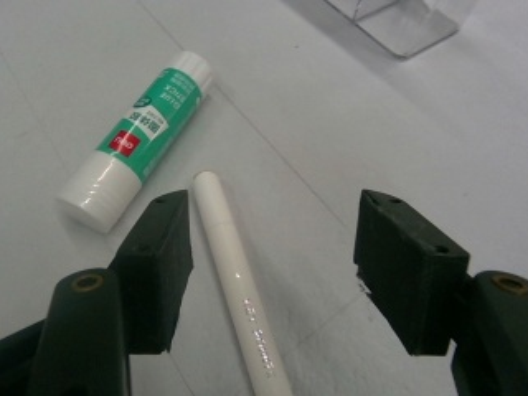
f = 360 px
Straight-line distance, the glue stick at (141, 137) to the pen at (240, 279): 7.4 centimetres.
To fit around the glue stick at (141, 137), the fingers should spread 2.4 centimetres.
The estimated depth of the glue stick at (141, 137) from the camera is 15.5 centimetres.
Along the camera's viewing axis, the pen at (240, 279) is 13.9 centimetres out.
